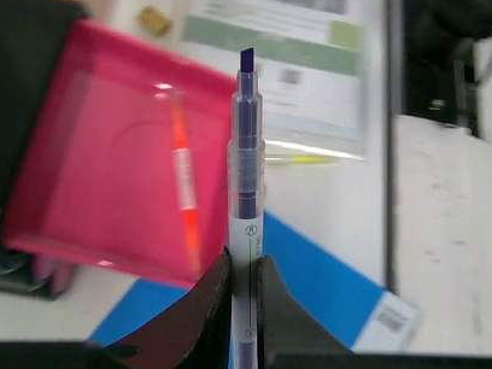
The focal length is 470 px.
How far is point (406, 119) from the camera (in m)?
0.549
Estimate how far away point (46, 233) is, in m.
0.309
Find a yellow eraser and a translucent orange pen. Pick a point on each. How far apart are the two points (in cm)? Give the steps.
Yellow eraser: pixel (152, 18), depth ≈ 52.2 cm
Translucent orange pen: pixel (182, 156), depth ≈ 36.1 cm
Difference across the image ≈ 18.2 cm
Depth difference = 52.2 - 36.1 = 16.1 cm
Straight-line distance = √(difference across the image² + depth difference²) = √(18.2² + 16.1²) = 24.3 cm
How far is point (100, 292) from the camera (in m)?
0.428
